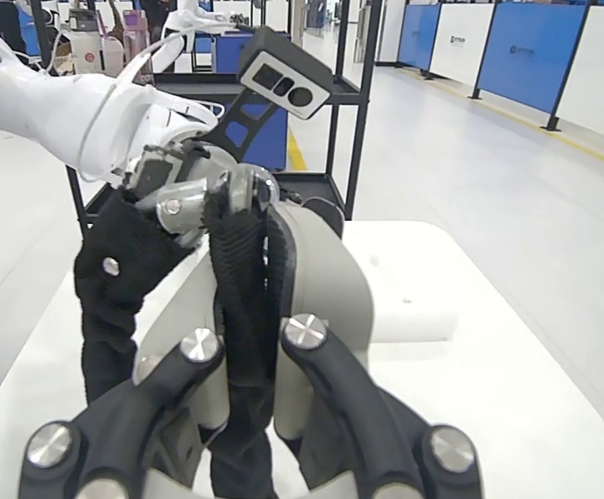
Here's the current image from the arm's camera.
Checking the spot at x=486, y=291 against the spot at x=394, y=72, the one with less depth is the spot at x=486, y=291.
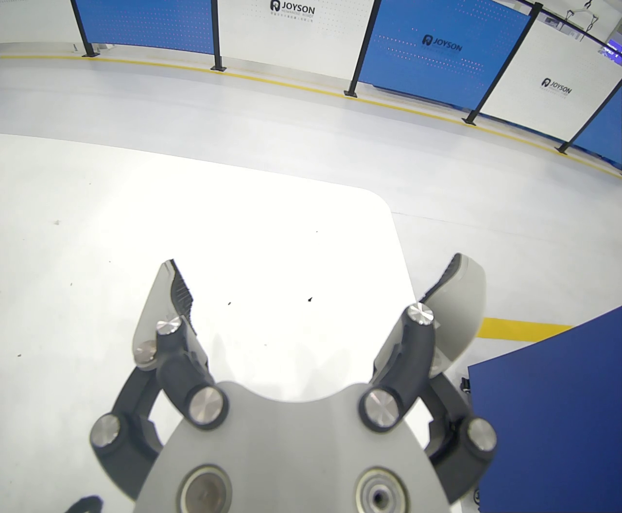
Checking the spot at x=194, y=38 against the spot at x=537, y=358, the one with less depth is the spot at x=537, y=358.
